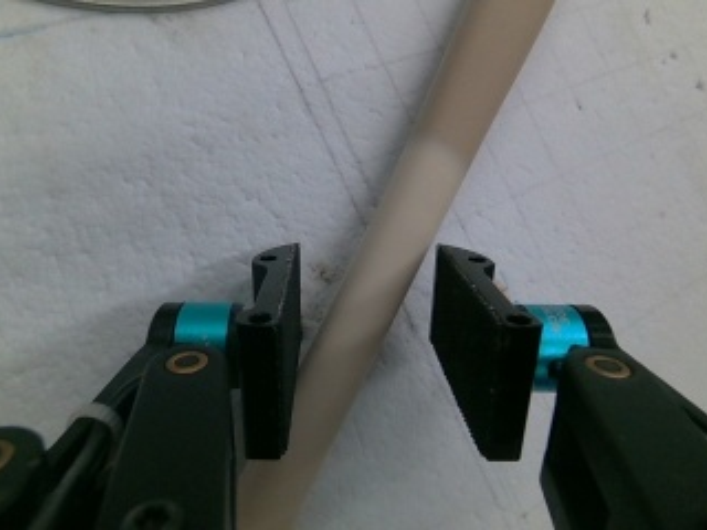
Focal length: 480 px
(1) What's the range from the camera to the wooden spoon handle at [396, 237]? Report lengths in inches.
Solution: 3.7 inches
(2) Roughly how far is point [630, 380] from the wooden spoon handle at [396, 237] in the actual scene? Report lengths in inches.
Solution: 1.8 inches
(3) Which is closer to where the photo was taken from, point [591, 87] or point [500, 36]?
Solution: point [500, 36]
(4) Does point [423, 118] or point [493, 250] sit farther from the camera?
Solution: point [493, 250]
(5) So how far is point [591, 87] from point [500, 36]? Report lengths in inches.
Solution: 2.4 inches
(6) dist point [493, 250] to point [193, 122]? Report lengths in inches.
Solution: 3.3 inches
(7) Give me the range from the camera to point [127, 146]. Report lengths in inches.
Solution: 4.1 inches
(8) How much is the distance from point [127, 146] to point [423, 118]? Report lengths in inches.
Solution: 2.6 inches
